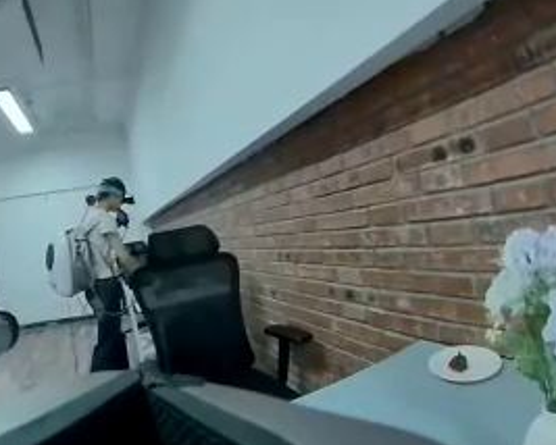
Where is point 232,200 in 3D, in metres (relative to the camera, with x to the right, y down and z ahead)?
(-0.242, -0.119, 1.720)

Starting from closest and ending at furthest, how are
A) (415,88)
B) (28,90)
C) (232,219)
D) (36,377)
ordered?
(415,88) → (232,219) → (36,377) → (28,90)

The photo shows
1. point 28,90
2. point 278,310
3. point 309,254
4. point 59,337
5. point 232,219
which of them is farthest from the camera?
point 59,337

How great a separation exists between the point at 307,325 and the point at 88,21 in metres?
2.766

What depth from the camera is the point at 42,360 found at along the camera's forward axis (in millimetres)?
2360

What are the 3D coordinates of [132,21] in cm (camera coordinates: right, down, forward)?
(-110.2, -175.0, 219.7)

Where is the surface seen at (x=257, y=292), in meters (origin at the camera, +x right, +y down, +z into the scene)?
(-0.095, 0.354, 1.626)

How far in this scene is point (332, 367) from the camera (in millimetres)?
1159

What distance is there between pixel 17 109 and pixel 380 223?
11.834 ft

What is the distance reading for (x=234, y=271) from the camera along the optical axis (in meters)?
1.451

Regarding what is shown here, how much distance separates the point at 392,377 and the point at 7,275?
15.004 feet

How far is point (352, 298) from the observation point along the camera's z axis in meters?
1.042

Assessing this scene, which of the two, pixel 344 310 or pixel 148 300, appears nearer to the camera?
pixel 344 310

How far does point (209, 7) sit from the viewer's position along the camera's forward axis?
46.92 inches

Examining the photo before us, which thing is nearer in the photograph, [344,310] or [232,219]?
[344,310]

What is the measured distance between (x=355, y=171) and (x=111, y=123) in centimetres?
420.0

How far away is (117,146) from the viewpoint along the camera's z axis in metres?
4.058

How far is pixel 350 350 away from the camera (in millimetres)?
1073

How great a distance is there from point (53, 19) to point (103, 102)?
5.358 ft

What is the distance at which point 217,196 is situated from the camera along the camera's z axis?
1901 mm

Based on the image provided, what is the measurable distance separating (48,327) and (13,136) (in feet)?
9.393

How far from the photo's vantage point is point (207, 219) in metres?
2.129

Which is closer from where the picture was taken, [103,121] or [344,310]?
[344,310]
